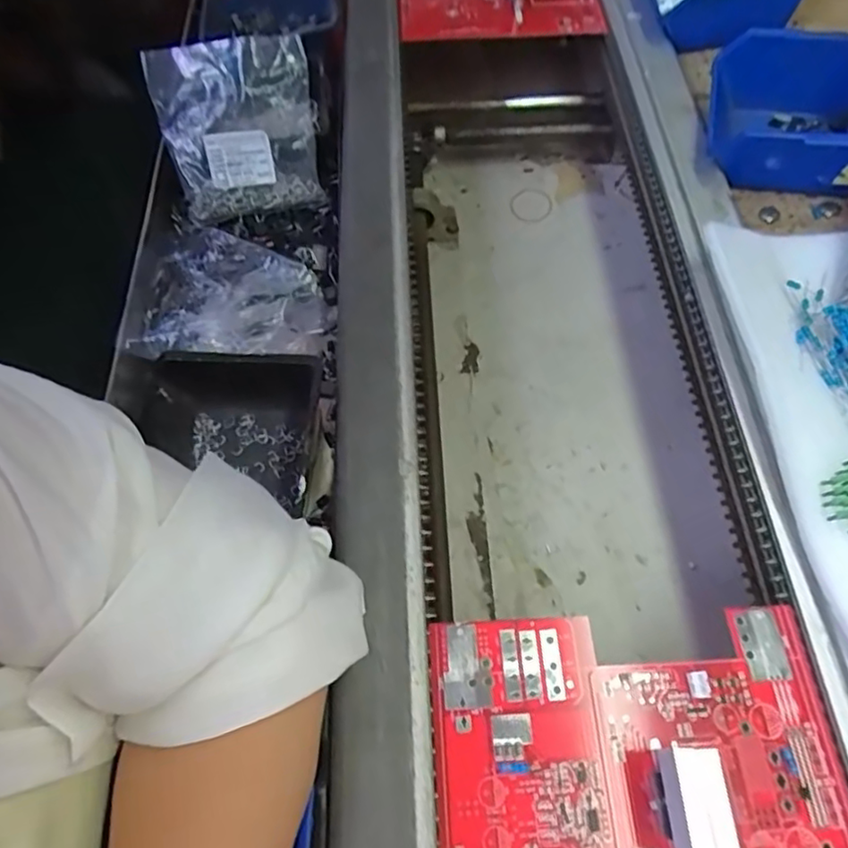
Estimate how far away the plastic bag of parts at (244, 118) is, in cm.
50.7
